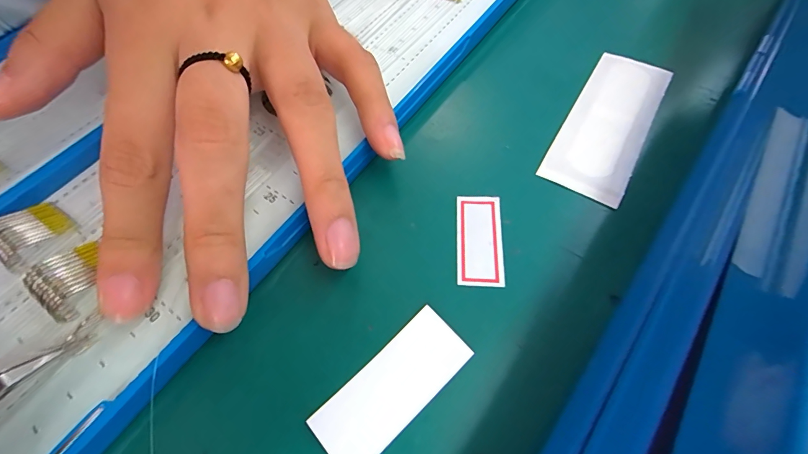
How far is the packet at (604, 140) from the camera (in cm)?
15.6
